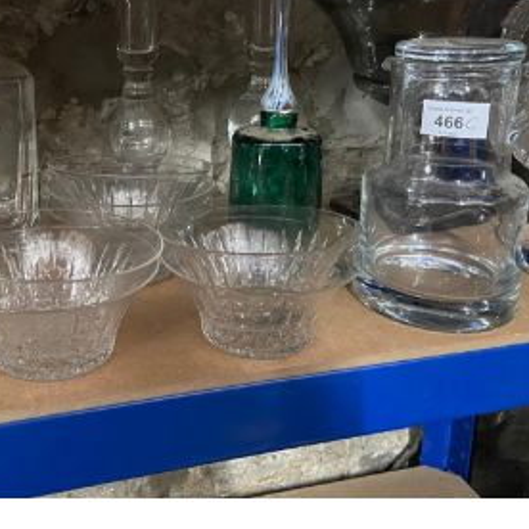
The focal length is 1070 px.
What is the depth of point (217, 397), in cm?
61.0
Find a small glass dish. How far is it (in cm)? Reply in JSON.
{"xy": [50, 288], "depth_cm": 66.0}
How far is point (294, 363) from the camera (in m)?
0.634
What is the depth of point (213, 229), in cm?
72.9
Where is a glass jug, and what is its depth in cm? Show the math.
Position in the image: (459, 188)
Edges: (443, 330), (482, 39)
Size in pixels = √((482 − 443)² + (330 − 39)²) = 294 px
Real size ≈ 20.0 cm
Depth = focal length × real size ÷ size in pixels = 1070 × 20.0 ÷ 294 = 72.8 cm
